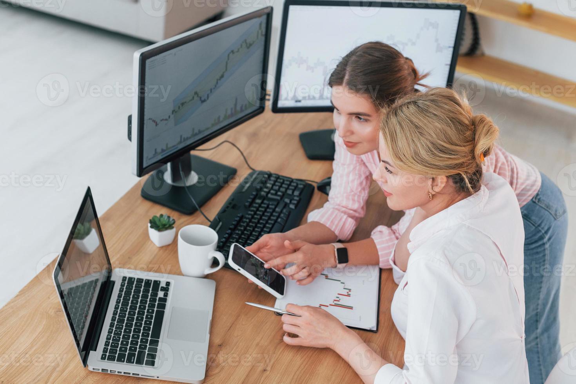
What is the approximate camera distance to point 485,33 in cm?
367

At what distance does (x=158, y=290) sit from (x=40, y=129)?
2.05 meters

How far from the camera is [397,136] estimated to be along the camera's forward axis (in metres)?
1.04

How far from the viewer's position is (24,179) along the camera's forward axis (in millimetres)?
2510

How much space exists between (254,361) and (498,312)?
1.54 feet

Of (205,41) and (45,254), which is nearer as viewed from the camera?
(205,41)

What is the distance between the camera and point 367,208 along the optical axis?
1.52m

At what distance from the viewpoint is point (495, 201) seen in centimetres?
108

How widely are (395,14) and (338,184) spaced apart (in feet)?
1.84

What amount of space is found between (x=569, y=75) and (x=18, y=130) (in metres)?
3.40

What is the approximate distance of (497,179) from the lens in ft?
3.79

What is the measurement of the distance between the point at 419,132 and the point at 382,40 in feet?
2.33

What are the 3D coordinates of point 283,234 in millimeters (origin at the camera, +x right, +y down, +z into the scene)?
(-12, 105, 1314)

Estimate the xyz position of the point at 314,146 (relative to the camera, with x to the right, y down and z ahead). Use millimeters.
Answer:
(85, -145, 1695)

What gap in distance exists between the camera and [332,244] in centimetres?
130

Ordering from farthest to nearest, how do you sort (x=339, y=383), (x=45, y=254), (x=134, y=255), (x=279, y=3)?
1. (x=279, y=3)
2. (x=45, y=254)
3. (x=134, y=255)
4. (x=339, y=383)

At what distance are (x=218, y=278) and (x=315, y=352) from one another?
0.28 metres

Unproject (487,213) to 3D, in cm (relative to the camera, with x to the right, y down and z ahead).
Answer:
(39, 4, 104)

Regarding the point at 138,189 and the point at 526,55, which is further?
the point at 526,55

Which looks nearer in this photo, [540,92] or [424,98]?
[424,98]

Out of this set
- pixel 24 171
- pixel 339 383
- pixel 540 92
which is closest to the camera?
pixel 339 383

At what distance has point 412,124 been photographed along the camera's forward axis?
3.36 ft

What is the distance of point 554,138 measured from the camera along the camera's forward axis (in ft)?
11.1
